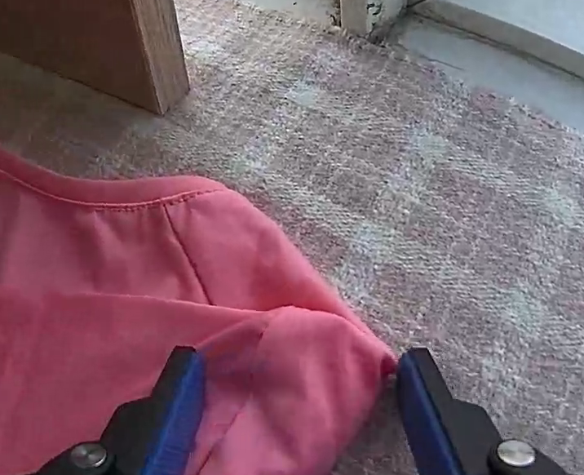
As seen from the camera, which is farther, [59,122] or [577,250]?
[59,122]

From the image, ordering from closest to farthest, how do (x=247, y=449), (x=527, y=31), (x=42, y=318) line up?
(x=247, y=449) → (x=42, y=318) → (x=527, y=31)

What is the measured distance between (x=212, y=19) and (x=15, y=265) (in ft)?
0.435

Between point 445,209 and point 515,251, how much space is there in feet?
0.083

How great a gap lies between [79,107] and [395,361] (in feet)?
0.510

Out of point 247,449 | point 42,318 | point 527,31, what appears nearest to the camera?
point 247,449

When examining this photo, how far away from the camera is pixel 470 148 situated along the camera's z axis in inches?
6.26

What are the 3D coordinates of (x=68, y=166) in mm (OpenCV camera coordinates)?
(-83, -26, 173)

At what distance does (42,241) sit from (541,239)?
15.9 cm

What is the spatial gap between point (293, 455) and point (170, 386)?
0.111 ft

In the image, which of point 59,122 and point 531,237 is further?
point 59,122

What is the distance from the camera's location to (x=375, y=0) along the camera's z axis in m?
0.176

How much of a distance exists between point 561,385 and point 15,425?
154 millimetres

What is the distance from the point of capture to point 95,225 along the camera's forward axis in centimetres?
15.0

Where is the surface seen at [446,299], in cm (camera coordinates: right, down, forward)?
(4.3, 1.7, 13.5)

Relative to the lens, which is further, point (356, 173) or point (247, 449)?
point (356, 173)

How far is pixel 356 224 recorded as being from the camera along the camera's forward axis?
0.150 meters

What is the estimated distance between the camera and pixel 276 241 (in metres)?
0.140

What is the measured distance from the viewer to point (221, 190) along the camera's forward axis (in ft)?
0.486

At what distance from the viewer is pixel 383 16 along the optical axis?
185 millimetres

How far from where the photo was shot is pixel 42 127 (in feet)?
0.606

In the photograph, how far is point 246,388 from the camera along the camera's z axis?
11.8 centimetres

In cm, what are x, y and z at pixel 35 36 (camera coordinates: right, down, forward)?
(-11.3, -8.8, 18.7)
